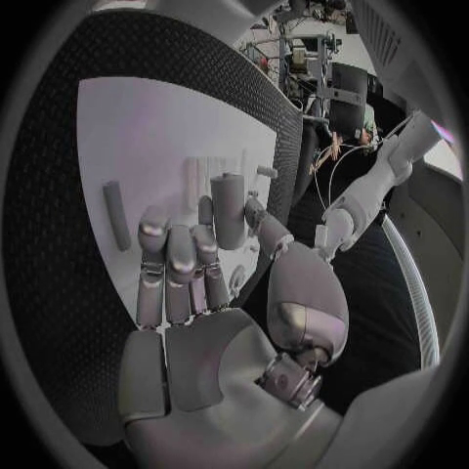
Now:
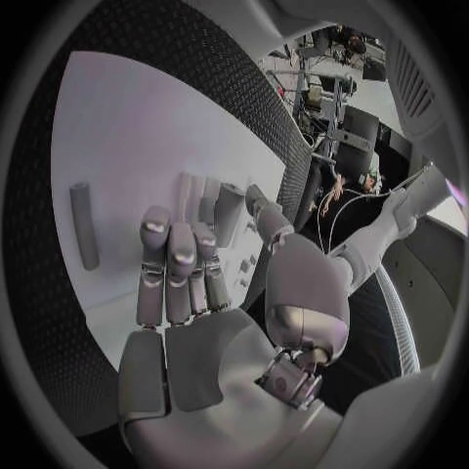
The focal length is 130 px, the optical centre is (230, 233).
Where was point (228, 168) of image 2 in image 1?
[224, 147]
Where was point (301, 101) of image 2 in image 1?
[286, 66]
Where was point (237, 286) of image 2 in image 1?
[247, 252]
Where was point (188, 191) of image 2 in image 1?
[194, 173]
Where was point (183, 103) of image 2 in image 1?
[179, 101]
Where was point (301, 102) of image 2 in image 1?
[286, 67]
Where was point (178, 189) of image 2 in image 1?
[185, 172]
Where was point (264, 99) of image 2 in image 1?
[247, 78]
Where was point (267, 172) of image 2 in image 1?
[260, 143]
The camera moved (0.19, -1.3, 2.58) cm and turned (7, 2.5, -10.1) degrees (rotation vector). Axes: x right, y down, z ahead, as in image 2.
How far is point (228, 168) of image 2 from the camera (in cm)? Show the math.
In image 1: (224, 147)
Lens distortion: too large to triangulate
Depth by eye ≈ 15.6 cm
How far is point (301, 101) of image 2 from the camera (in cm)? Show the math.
In image 1: (286, 66)
Lens distortion: too large to triangulate
Depth by eye ≈ 78.2 cm
